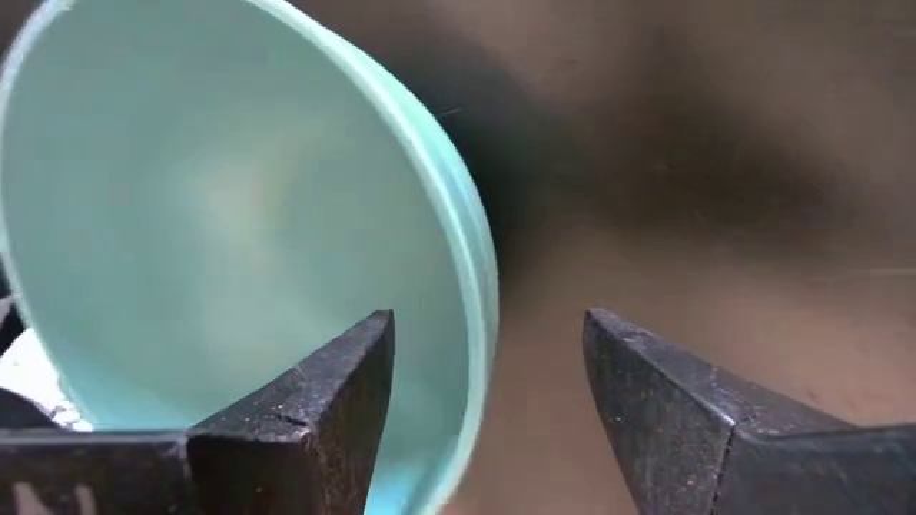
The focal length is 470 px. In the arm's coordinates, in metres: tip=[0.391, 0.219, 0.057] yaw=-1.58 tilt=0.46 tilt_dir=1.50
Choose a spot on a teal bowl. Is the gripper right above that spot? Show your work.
Teal bowl: at (239, 199)
Spot straight below the gripper: (499, 335)
Offset right in the image ~ -0.108 m
Offset up in the image ~ 0.017 m
Image right, in the arm's axes = (cos(yaw), sin(yaw)) = (cos(-1.58), sin(-1.58)) = (-0.009, -1.000)
Image up, in the arm's axes = (-sin(yaw), cos(yaw)) = (1.000, -0.009)
Move = offset right * image right + offset up * image up = -0.108 * (-0.009, -1.000) + 0.017 * (1.000, -0.009) = (0.018, 0.108) m
Target = tip + move = (0.391, 0.219) + (0.018, 0.108) = (0.409, 0.327) m
Length of the move = sqrt(0.018**2 + 0.108**2) = 0.109 m
Lined up (within 0.02 m)? 0.109 >= 0.02, so no
